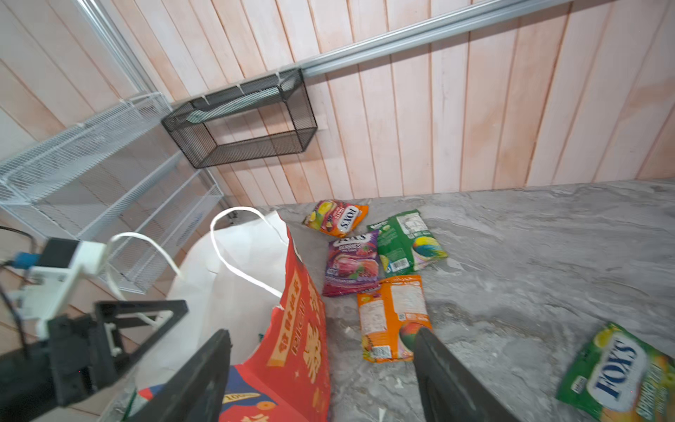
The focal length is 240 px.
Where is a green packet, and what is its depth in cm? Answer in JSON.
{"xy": [409, 248], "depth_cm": 52.1}
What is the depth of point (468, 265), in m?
0.478
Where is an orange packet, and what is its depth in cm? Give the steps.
Pixel: (392, 308)
Edges: (390, 277), (399, 360)
Apparent size = √((399 - 390)² + (360 - 277)²) = 83 px
Actual size ≈ 14.7 cm
Depth = focal length · actual size / apparent size = 240 · 14.7 / 83 = 42.5 cm
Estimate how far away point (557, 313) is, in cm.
38.0
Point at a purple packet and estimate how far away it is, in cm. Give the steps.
Pixel: (352, 266)
Edges: (349, 237), (351, 293)
Apparent size = √((351 - 349)² + (293 - 237)²) = 56 px
Actual size ≈ 12.8 cm
Depth = focal length · actual size / apparent size = 240 · 12.8 / 56 = 54.9 cm
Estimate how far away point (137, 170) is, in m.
0.641
